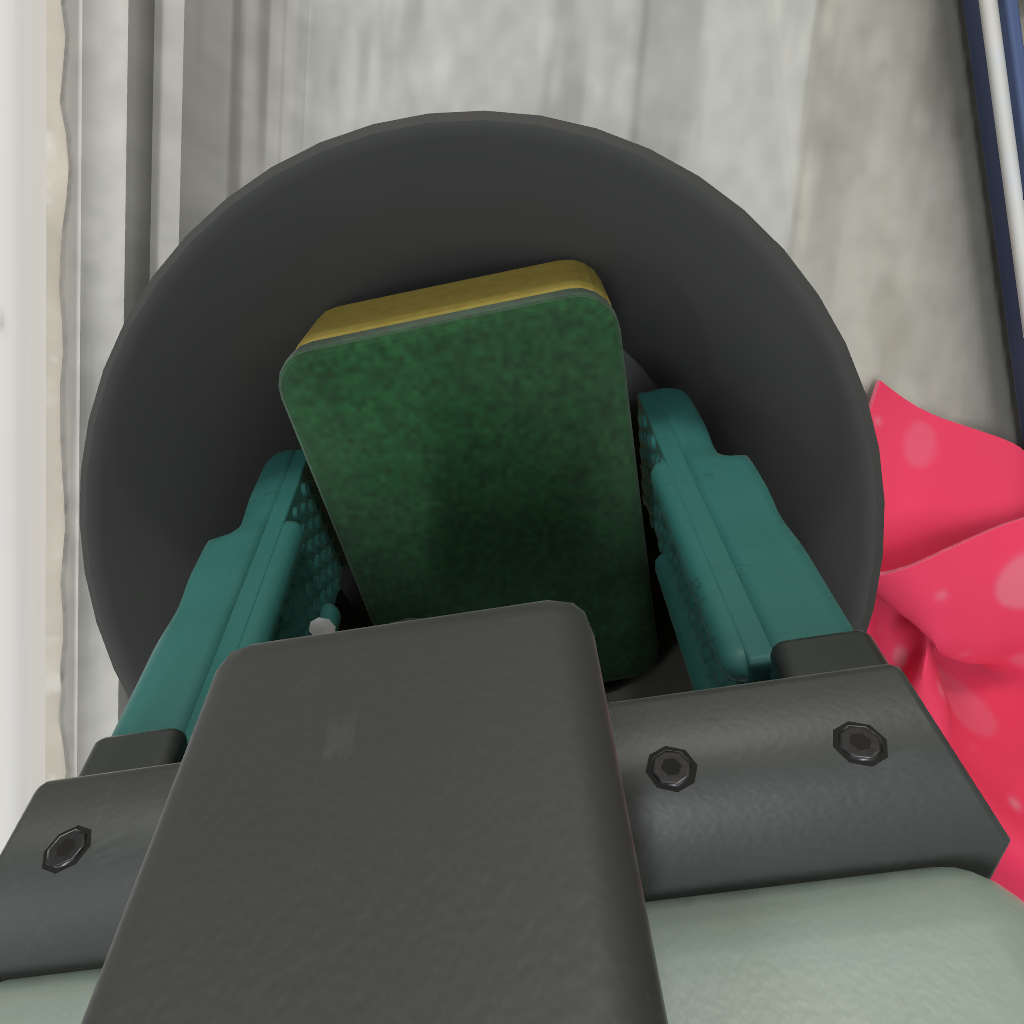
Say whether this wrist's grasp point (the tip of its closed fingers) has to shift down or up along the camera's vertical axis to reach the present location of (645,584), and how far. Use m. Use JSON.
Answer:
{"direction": "down", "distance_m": 0.025}

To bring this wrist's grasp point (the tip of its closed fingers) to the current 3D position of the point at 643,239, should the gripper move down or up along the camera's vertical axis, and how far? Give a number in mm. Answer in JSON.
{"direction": "up", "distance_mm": 41}

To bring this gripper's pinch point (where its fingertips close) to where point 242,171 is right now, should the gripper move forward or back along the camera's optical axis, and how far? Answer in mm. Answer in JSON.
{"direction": "forward", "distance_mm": 26}

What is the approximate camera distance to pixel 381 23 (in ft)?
0.615

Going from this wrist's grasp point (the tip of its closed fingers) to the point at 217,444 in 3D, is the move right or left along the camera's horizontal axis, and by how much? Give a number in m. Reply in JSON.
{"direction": "left", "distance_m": 0.056}

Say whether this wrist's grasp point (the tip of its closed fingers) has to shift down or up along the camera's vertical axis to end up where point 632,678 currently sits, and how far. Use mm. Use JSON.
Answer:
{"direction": "down", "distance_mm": 50}

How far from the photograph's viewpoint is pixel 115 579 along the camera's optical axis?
4.80 inches

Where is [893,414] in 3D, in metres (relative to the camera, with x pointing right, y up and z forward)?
(0.105, 0.027, 0.190)

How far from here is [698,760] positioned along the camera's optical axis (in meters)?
0.067

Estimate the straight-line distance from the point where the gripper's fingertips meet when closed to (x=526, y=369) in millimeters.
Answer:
36

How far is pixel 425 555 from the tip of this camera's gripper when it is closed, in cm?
2.4

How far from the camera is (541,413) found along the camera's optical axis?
13.2cm

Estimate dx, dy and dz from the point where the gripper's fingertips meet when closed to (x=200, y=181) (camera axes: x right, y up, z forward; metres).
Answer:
(-0.072, 0.074, 0.016)

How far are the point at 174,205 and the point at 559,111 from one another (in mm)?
103

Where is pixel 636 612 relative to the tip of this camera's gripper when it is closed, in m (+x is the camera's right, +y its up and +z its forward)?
(0.035, -0.032, 0.000)

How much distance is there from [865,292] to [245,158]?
6.75 inches

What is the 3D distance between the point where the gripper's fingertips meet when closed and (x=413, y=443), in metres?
0.026

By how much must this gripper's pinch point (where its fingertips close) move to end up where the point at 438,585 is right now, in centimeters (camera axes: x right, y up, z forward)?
(-1.0, -2.5, -0.4)

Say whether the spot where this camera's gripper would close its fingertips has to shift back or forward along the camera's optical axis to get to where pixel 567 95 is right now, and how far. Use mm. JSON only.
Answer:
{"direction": "forward", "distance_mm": 30}

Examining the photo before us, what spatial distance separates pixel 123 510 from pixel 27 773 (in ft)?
0.325
